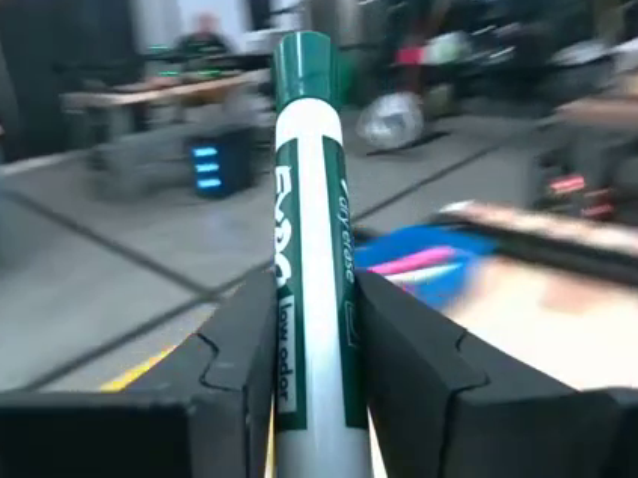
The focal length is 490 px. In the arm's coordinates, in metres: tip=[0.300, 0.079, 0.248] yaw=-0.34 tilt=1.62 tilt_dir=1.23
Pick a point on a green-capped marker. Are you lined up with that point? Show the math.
Green-capped marker: at (306, 222)
Going straight down, the gripper lands at: (318, 296)
Error right in the image ~ -0.001 m
Error up in the image ~ 0.000 m
Image right, in the arm's axes = (cos(yaw), sin(yaw)) = (cos(-0.34), sin(-0.34)) = (0.943, -0.333)
Image up, in the arm's axes = (-sin(yaw), cos(yaw)) = (0.333, 0.943)
Move = error right * image right + error up * image up = -0.001 * (0.943, -0.333) + 0.000 * (0.333, 0.943) = (-0.001, 0.000) m
Goal = tip + move = (0.300, 0.079) + (-0.001, 0.000) = (0.299, 0.079) m
Length of the move = sqrt((-0.001)**2 + 0.000**2) = 0.001 m
Lined up (within 0.02 m)? 0.001 < 0.02, so yes
